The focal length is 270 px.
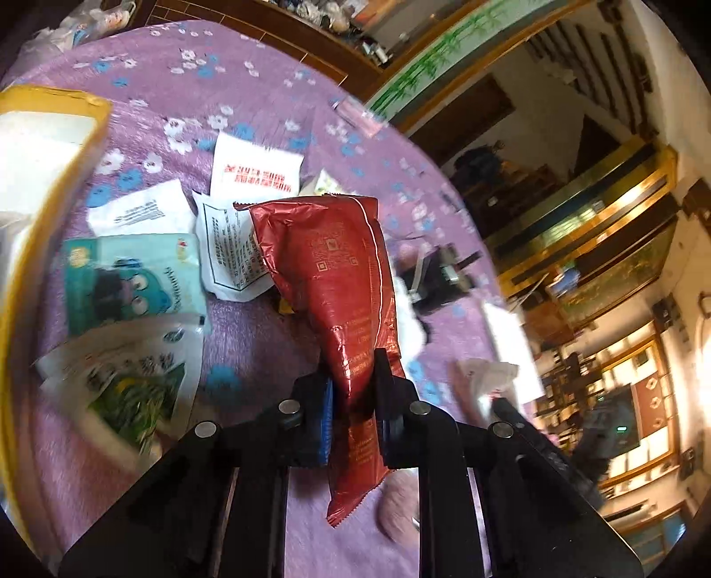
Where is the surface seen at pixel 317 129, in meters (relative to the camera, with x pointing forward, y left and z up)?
(0.338, 0.049, 0.229)

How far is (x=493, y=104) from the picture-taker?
10.462 feet

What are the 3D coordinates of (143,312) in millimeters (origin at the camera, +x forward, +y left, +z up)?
(94, 91, -9)

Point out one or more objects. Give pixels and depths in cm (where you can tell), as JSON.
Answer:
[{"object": "teal pack", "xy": [125, 280], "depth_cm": 9.0}, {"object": "red foil pouch", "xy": [338, 276], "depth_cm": 10.1}, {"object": "yellow-rimmed container", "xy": [27, 178]}, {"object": "green-and-white pack", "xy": [133, 383], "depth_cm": 8.3}]

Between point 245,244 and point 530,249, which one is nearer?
point 245,244

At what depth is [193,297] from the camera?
0.377 feet

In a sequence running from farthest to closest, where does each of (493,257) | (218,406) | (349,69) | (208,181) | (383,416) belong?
(493,257)
(349,69)
(208,181)
(218,406)
(383,416)

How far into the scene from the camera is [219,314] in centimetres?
14.1

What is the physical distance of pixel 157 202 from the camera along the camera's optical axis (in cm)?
13.3

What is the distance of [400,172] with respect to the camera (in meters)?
0.480

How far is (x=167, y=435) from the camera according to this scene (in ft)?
0.294

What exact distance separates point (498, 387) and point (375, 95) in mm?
1244

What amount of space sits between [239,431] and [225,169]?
175 mm

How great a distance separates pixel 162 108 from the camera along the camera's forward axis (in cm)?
16.7

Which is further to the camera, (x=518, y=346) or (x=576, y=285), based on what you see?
(x=576, y=285)

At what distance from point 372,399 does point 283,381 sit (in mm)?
65

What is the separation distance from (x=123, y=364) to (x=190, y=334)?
0.037 metres

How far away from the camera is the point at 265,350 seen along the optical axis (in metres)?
0.150
